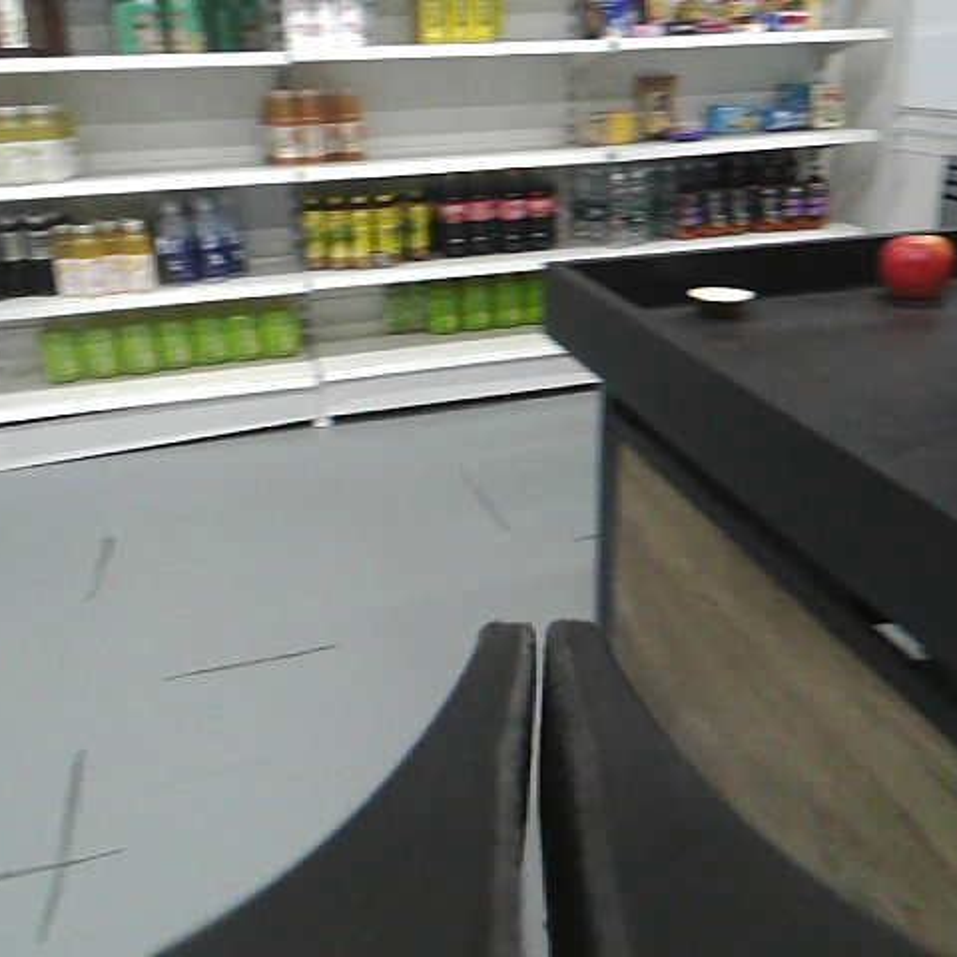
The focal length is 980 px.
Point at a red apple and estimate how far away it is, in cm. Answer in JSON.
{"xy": [922, 260], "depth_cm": 135.4}
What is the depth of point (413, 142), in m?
3.13
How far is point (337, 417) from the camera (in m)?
3.00
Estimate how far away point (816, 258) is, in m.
1.44
